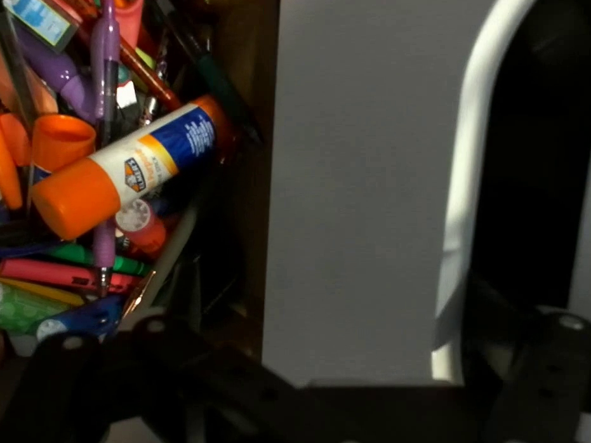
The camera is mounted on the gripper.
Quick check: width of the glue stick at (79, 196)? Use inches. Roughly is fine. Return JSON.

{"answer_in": 1}

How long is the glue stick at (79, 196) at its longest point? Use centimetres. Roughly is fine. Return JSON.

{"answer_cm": 10}

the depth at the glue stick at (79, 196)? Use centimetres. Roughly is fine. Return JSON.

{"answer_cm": 19}

